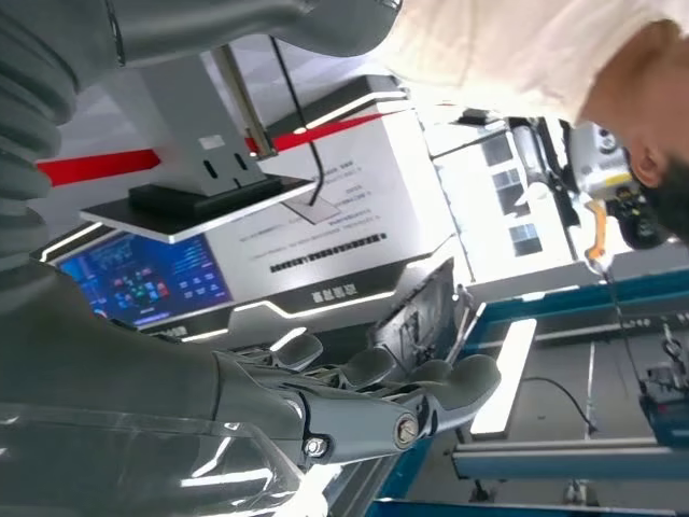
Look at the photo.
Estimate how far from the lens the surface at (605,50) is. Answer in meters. 0.604 m
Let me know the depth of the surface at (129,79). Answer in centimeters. 101.2 cm
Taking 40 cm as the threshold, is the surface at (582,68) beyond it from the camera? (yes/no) Yes
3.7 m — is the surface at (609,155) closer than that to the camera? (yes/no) Yes
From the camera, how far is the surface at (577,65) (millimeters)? 613 mm
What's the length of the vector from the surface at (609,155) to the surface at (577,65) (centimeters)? 102.1 cm
